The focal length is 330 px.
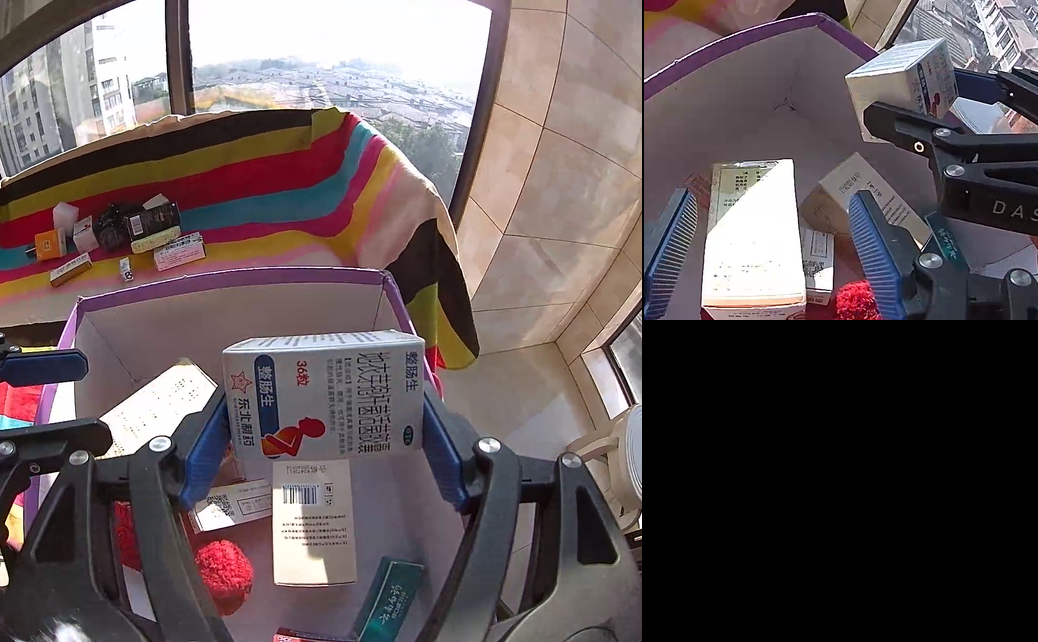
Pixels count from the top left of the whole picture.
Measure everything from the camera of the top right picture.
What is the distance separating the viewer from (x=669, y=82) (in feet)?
0.561

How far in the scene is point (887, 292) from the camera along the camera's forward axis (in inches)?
3.21

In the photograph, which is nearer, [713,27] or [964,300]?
[964,300]

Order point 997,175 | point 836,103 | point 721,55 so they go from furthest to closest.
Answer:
point 836,103, point 721,55, point 997,175

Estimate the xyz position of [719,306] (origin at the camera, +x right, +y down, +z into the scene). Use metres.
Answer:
(-0.051, 0.069, 0.131)

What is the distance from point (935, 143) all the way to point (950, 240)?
206mm

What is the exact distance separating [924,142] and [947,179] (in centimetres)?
2.9

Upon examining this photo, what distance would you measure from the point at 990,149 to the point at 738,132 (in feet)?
0.762

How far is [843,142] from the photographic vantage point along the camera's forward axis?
0.339 meters

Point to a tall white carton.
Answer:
[753,237]

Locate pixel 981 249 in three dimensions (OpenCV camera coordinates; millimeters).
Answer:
(150, 98, 312)

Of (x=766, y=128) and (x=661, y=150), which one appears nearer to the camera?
(x=661, y=150)

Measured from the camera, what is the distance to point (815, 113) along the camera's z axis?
334 mm

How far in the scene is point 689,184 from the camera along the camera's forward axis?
0.261m

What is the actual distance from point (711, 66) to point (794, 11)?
0.150 metres

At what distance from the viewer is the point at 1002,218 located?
4.42 inches

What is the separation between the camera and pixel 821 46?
0.278 metres

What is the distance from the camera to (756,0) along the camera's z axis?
31.5 centimetres
